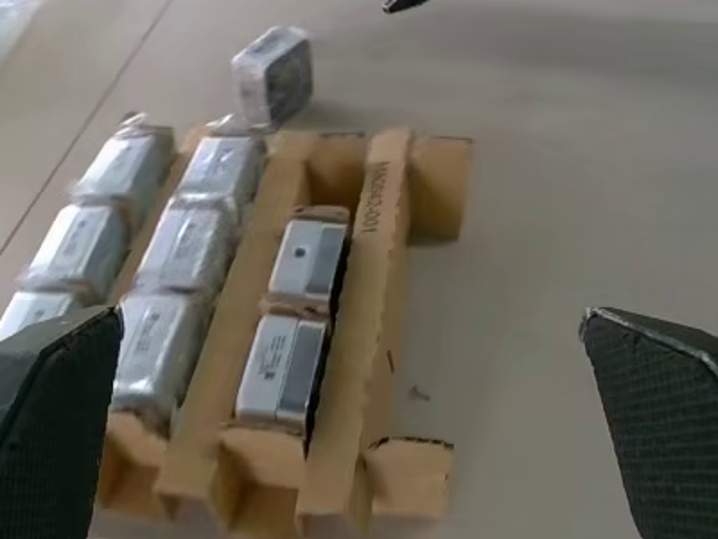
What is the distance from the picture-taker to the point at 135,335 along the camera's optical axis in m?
0.227

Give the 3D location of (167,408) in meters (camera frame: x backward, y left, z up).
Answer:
(-0.219, 0.061, -0.044)

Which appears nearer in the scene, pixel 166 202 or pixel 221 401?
pixel 221 401

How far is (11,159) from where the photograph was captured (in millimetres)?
360

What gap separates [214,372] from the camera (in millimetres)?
232

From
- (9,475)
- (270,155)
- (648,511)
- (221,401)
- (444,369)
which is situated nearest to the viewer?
(9,475)

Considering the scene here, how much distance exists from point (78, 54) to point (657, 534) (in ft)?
1.428

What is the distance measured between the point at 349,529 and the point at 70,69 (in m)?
0.334

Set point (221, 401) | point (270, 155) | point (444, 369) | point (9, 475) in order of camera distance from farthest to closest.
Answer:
point (270, 155) > point (444, 369) > point (221, 401) > point (9, 475)

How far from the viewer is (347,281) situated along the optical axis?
256 mm

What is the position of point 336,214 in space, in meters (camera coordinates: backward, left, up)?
(-0.265, 0.009, 0.020)

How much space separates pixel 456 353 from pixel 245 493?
0.308ft

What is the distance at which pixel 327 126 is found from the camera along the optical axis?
14.58 inches

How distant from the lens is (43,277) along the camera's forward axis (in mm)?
248

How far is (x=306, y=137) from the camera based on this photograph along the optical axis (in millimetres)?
307

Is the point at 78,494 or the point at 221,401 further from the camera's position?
the point at 221,401

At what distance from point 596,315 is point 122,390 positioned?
15.8cm

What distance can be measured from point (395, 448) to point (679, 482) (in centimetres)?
12.8

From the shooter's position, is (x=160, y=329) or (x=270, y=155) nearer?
(x=160, y=329)

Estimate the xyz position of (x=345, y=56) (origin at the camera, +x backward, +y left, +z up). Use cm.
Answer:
(-41.4, 0.8, 12.3)

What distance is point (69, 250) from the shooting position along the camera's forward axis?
0.257 meters

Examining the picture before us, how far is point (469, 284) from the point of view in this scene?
29.4 centimetres

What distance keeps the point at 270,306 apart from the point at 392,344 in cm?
4.7
